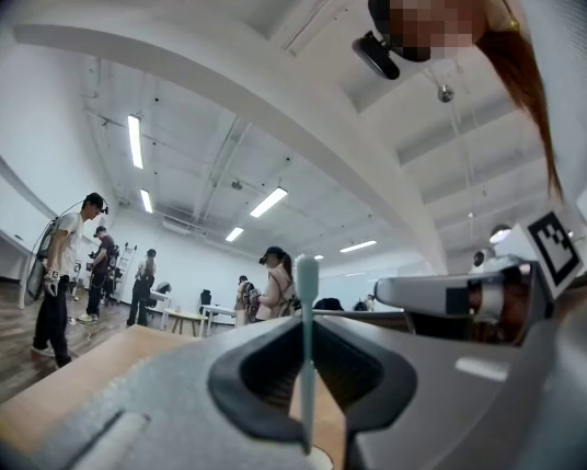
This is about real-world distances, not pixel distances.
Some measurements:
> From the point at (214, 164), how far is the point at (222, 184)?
0.74 m or so.
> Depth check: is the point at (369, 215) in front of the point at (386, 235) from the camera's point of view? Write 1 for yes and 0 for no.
1
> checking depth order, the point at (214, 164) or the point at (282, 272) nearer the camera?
Looks like the point at (282, 272).
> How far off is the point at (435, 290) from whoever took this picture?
Roughly 0.09 m from the viewpoint.
